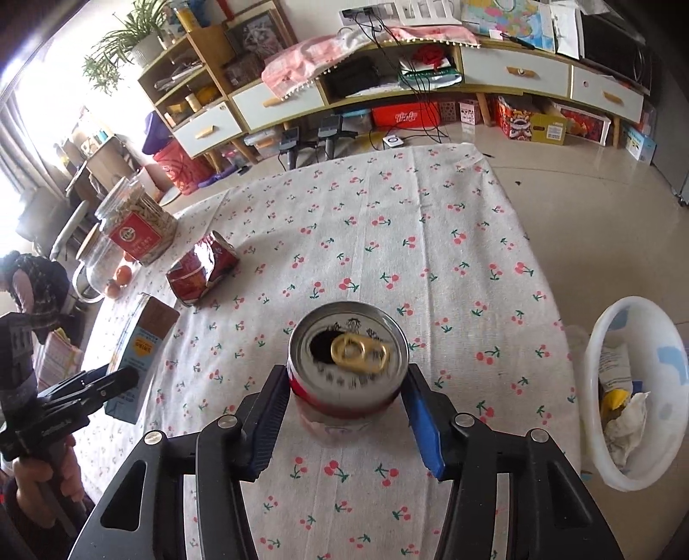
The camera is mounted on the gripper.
**Question:** If you measured straight from the opened red drink can seen at column 348, row 362 to the surface at column 426, row 370 with a ruler, what would you get?
**Answer:** 101 mm.

**Question:** Determine whether the cherry-print counter seen at column 431, row 241 or the opened red drink can seen at column 348, row 362 is closer to the camera.
**Answer:** The opened red drink can.

**Question:** camera-to-surface at column 276, row 178 minus camera-to-surface at column 426, row 370?
**Answer:** 185 mm.

**Question:** The surface at column 135, row 267 or the surface at column 277, row 328, farther from camera?
**Answer:** The surface at column 135, row 267.

**Question:** dist the cherry-print counter seen at column 431, row 241 to the surface at column 277, row 328?
**Answer:** 158 mm.

**Question:** Estimate how far from the lens the surface at column 570, row 313 is.
**Answer:** 424 mm.

